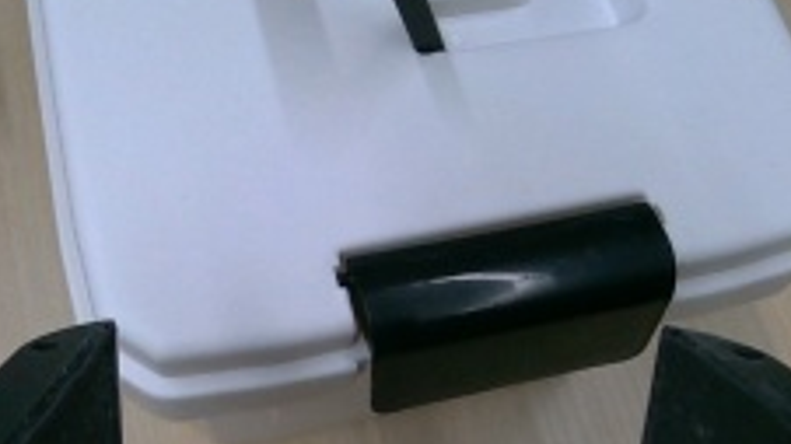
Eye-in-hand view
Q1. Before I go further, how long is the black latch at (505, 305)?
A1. That's around 67 mm.

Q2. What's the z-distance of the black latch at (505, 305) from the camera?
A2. The camera is 154 mm from the black latch at (505, 305).

